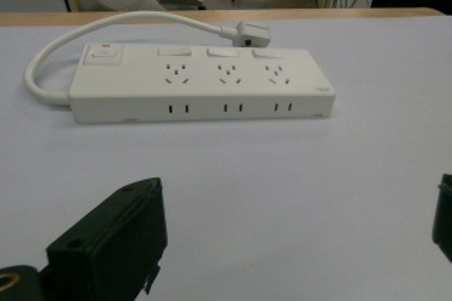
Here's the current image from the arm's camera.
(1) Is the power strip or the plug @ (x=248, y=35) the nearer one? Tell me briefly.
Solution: The power strip, by the look of it.
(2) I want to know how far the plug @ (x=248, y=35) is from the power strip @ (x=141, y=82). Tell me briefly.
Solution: Approximately 13.3 centimeters.
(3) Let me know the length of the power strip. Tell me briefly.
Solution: Maybe 21.1 centimeters.
